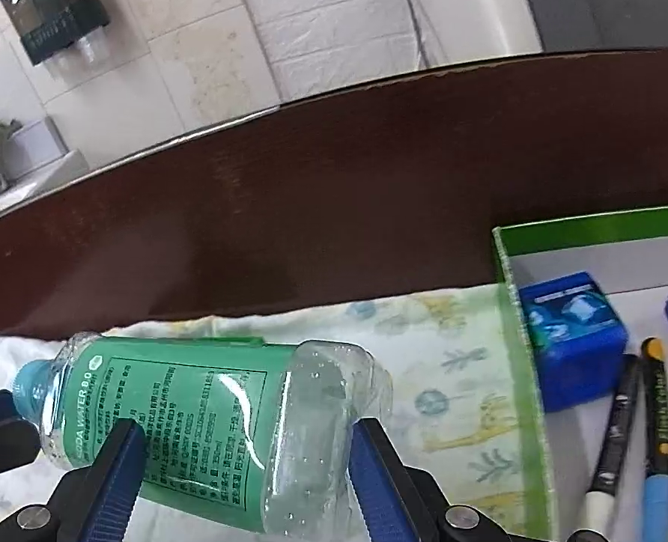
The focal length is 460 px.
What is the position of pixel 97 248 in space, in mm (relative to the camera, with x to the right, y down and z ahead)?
(-185, -21, 331)

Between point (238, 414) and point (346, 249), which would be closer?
point (238, 414)

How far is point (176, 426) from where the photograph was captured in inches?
4.19

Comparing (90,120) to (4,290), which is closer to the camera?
(4,290)

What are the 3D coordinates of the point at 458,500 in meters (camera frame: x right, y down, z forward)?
(0.071, 0.118, 0.217)

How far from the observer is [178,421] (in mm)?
106

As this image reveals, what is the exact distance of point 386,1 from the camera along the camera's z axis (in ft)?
2.189

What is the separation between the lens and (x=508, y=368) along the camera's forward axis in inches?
10.89

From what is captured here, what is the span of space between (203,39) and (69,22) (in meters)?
0.236

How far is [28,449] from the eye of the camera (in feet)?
0.427

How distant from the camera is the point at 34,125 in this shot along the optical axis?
2.546ft

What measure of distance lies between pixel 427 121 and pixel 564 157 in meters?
0.090

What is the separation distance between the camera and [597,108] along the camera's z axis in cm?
23.5

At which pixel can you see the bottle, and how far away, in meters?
(221, 427), 0.101 meters

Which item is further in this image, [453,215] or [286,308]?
[286,308]

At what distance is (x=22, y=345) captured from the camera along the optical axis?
1.294 ft

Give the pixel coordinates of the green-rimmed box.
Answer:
(520, 367)

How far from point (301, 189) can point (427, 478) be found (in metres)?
0.224

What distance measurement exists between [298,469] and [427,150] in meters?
0.216
